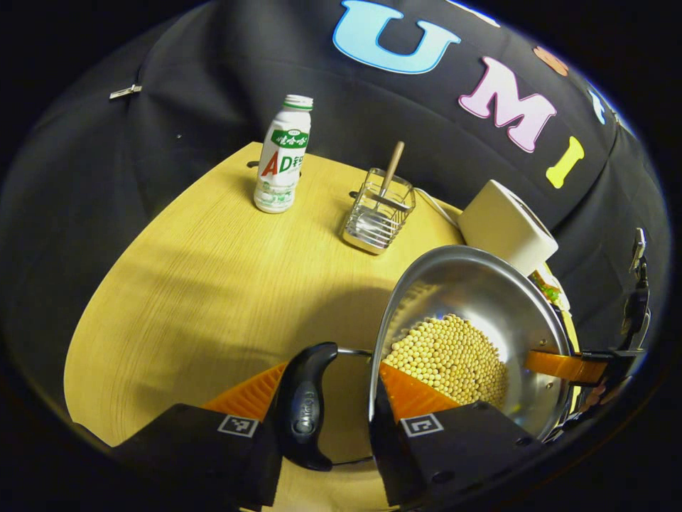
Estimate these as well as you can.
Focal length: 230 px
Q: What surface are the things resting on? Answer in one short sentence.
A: They are on a light wooden table.
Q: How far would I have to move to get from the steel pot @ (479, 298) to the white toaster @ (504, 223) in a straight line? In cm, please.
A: 26
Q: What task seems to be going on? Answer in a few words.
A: Handling a metal pan of beans
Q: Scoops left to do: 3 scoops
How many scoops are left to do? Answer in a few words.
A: 3 scoops
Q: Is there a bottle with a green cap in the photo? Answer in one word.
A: Yes
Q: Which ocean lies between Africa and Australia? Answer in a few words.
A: The Indian Ocean
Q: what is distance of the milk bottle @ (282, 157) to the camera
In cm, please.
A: 25
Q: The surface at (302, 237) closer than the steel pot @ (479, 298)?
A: no
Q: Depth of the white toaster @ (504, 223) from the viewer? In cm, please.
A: 37
